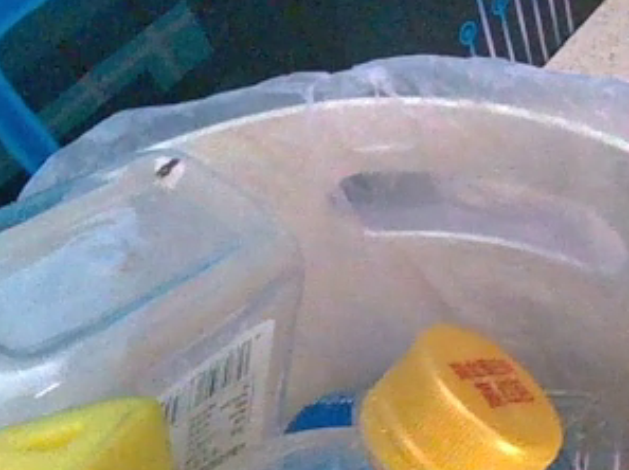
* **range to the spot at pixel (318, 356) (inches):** 12
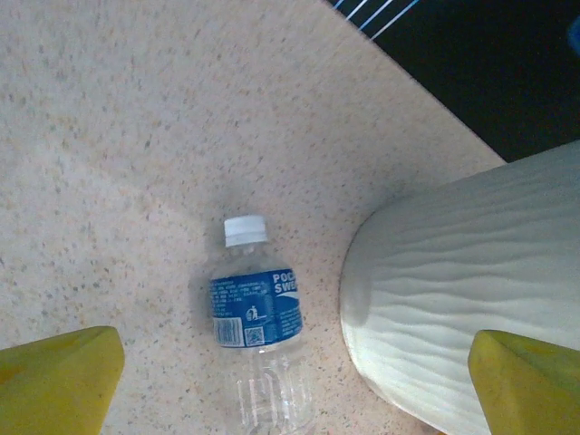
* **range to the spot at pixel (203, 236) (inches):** 11
